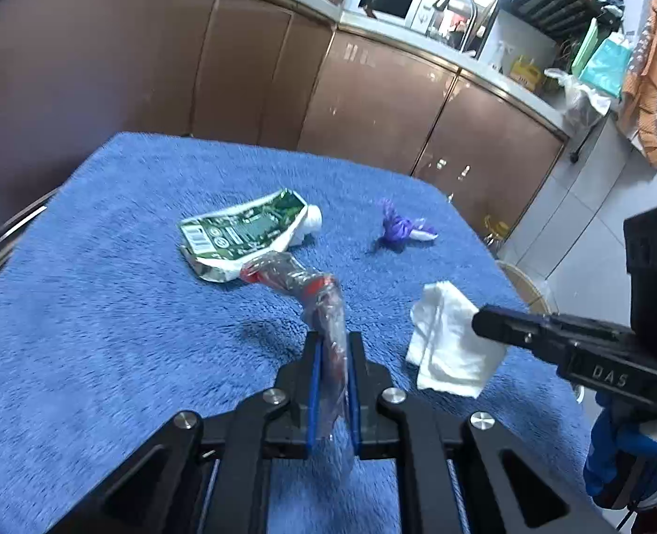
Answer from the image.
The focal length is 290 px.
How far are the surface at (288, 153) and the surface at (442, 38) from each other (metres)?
1.195 metres

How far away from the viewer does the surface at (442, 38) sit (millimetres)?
959 millimetres

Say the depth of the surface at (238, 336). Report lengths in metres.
0.187 metres

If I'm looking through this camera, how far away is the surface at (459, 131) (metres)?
0.819 metres

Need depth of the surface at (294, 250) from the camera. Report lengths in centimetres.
26.6 centimetres

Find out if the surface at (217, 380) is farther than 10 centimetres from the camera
yes

